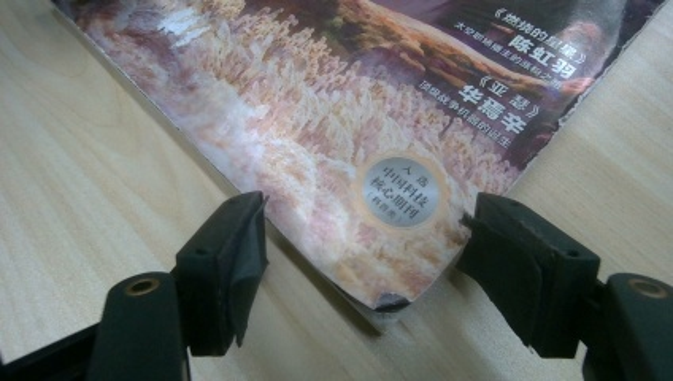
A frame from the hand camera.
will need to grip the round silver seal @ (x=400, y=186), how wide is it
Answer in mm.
21 mm

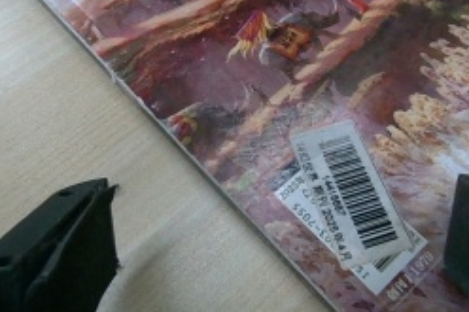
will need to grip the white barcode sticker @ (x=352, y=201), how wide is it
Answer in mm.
19 mm

